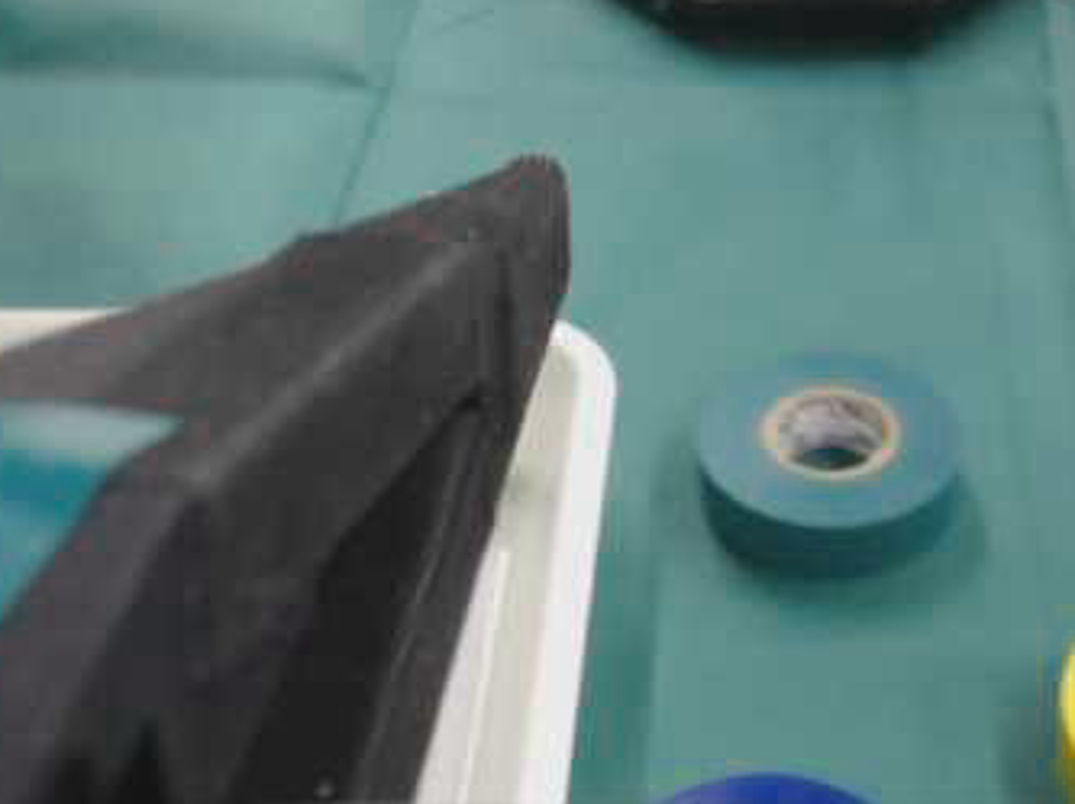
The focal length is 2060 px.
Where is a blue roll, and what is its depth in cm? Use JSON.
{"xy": [824, 447], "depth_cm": 56.5}
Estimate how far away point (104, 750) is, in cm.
8.8
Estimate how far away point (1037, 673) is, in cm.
50.9
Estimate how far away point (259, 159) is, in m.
0.708
